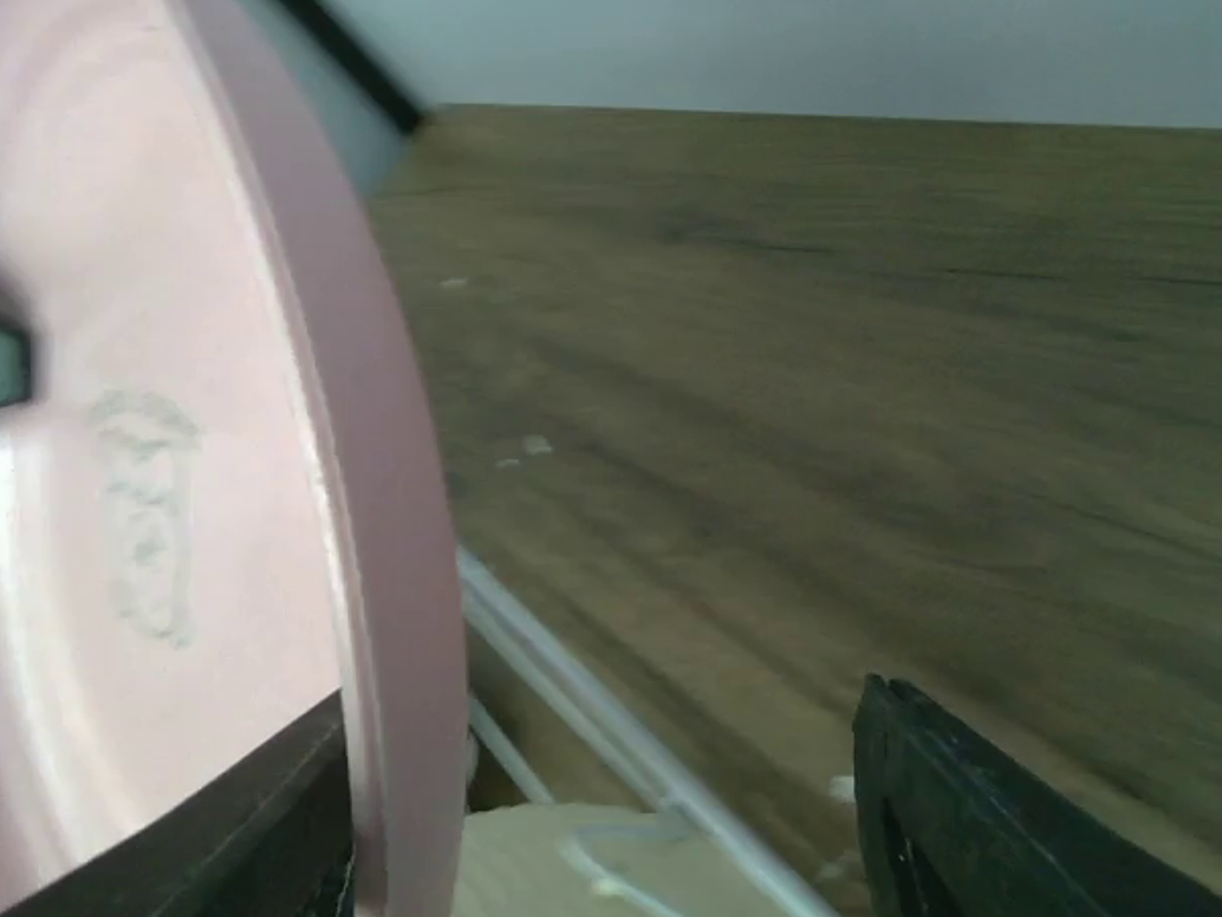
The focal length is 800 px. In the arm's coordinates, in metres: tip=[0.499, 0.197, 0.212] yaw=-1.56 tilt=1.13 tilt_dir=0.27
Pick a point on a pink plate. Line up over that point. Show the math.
Pink plate: pixel (214, 539)
Where the gripper would land: (633, 725)
Error right in the picture: about -0.060 m
Error up in the picture: about 0.029 m
Picture right, in the arm's axes = (cos(yaw), sin(yaw)) = (cos(-1.56), sin(-1.56)) = (0.011, -1.000)
Picture up, in the arm's axes = (-sin(yaw), cos(yaw)) = (1.000, 0.011)
Move = error right * picture right + error up * picture up = -0.060 * (0.011, -1.000) + 0.029 * (1.000, 0.011) = (0.028, 0.060) m
Target = tip + move = (0.499, 0.197) + (0.028, 0.060) = (0.527, 0.257) m
Length of the move = sqrt(0.028^2 + 0.060^2) = 0.066 m
Lined up to begin with (within 0.02 m)? 0.066 >= 0.02, so no
